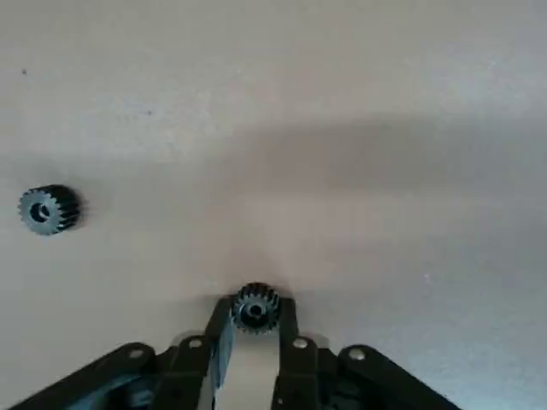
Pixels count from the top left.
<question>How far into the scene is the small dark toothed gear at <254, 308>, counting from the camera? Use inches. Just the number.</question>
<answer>5.9</answer>
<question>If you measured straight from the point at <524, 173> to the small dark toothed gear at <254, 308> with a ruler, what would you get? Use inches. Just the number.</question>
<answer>5.2</answer>
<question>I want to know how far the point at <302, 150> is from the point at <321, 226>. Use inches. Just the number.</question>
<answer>1.4</answer>
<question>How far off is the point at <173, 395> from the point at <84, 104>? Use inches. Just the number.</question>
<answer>5.0</answer>
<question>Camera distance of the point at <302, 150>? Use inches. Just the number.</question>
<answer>5.7</answer>
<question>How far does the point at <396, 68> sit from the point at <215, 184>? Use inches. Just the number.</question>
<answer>3.6</answer>
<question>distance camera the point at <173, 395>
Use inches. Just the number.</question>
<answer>3.1</answer>
